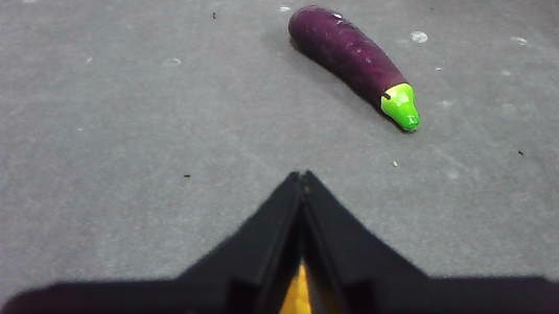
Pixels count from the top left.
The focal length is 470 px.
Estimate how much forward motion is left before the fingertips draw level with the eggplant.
24.5 centimeters
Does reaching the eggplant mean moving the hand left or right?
Right
